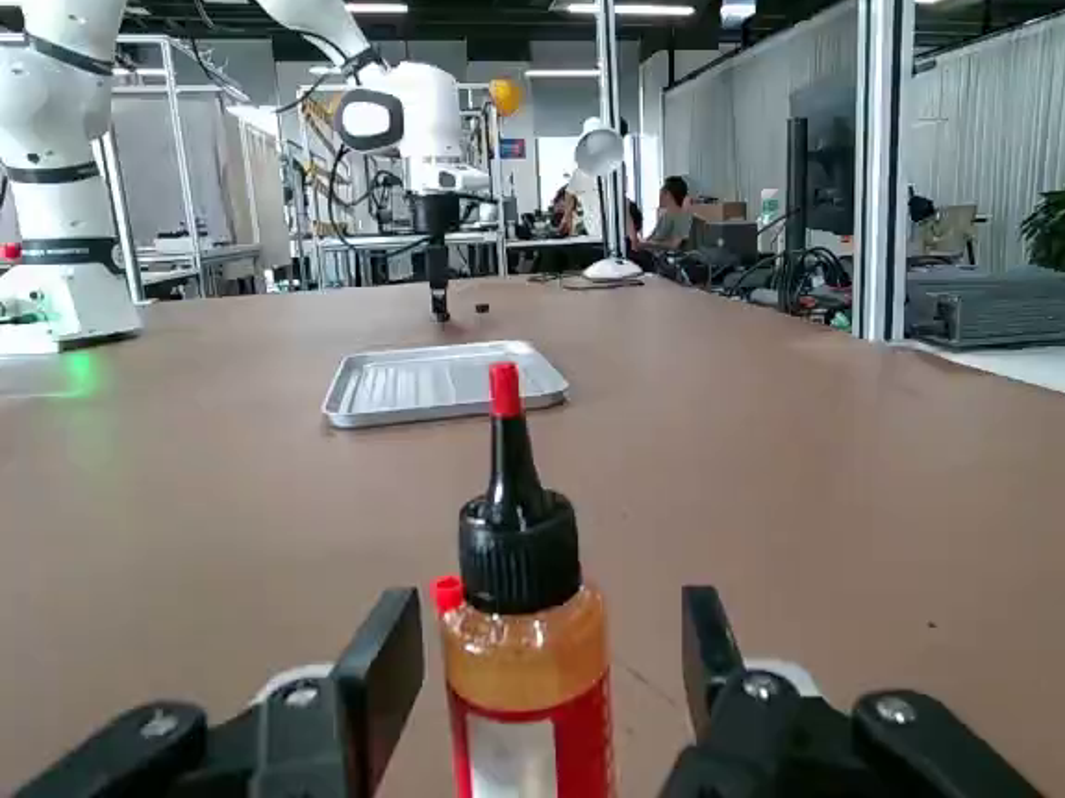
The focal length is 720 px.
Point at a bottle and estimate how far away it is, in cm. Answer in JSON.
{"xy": [525, 641], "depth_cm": 12.7}
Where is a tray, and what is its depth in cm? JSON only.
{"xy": [417, 382], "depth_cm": 68.6}
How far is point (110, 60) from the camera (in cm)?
100.5
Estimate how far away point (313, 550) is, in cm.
34.7
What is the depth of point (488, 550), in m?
0.127
